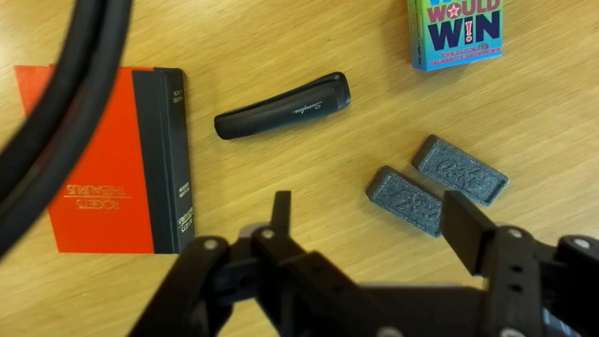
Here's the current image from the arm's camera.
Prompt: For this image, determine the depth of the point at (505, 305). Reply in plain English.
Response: The range from the camera to the point at (505, 305) is 78 millimeters.

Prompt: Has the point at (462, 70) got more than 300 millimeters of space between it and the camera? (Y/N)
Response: Y

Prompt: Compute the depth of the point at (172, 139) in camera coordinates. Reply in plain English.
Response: Seen from the camera, the point at (172, 139) lies at a depth of 405 millimeters.

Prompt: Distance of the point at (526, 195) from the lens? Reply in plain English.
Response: The estimated depth of the point at (526, 195) from the camera is 502 millimeters.

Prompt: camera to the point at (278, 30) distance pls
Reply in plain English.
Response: The z-distance from the camera to the point at (278, 30) is 408 millimeters.

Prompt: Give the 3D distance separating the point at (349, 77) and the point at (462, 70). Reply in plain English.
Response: The distance of the point at (349, 77) from the point at (462, 70) is about 145 millimeters.

